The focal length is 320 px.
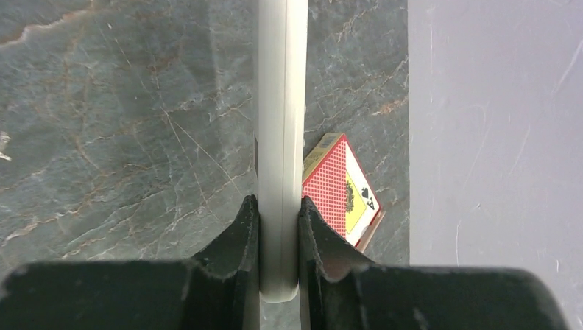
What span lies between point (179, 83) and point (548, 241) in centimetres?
36.3

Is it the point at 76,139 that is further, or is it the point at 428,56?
the point at 428,56

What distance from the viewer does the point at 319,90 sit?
0.264m

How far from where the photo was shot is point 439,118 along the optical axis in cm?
36.7

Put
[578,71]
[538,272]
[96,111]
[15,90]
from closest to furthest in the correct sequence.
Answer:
[15,90], [96,111], [578,71], [538,272]

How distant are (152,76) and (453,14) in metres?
0.320

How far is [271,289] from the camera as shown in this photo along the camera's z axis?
114 millimetres

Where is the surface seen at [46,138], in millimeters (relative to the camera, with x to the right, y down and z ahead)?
(-116, -12, 147)

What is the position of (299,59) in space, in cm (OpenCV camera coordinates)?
(0.2, -3.4, 10.3)

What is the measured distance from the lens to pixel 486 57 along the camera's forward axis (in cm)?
32.6

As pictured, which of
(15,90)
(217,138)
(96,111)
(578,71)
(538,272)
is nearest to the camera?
(15,90)

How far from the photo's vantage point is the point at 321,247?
0.285 ft

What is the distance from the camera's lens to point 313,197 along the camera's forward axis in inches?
9.45

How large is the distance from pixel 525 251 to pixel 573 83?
167 mm

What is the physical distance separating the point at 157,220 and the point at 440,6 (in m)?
0.356

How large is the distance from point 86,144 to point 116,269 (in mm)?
151

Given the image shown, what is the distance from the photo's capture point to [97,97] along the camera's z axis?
6.27 inches

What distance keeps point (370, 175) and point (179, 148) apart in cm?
19.6

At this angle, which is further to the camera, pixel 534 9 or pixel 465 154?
pixel 465 154

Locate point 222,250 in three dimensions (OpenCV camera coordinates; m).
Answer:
(-0.018, 0.023, 0.084)

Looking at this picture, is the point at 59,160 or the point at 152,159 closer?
the point at 59,160

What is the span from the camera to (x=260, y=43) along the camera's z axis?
3.97 inches

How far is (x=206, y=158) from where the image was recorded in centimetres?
20.1
